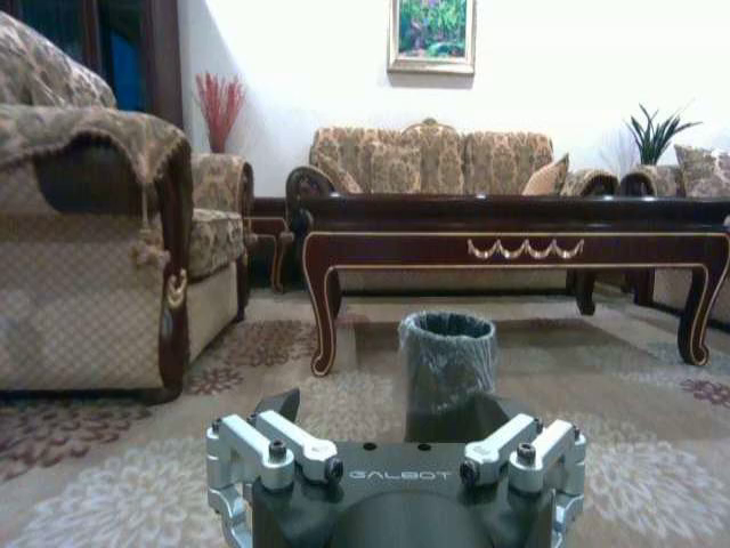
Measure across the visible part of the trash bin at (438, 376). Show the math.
Actual size ≈ 20.2 cm
Endpoints: (406, 379), (494, 373)
Size in the image = √((494 - 406)² + (379 - 373)²) = 88 px
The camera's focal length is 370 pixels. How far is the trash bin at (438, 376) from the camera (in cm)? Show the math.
Depth = focal length × actual size / size in the image = 370 × 20.2 / 88 = 84.9 cm
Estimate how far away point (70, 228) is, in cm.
109.2
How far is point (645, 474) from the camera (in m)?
0.87
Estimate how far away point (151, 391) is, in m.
1.21
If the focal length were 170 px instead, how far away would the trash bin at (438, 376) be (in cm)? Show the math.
Depth = focal length × actual size / size in the image = 170 × 20.2 / 88 = 39.0 cm
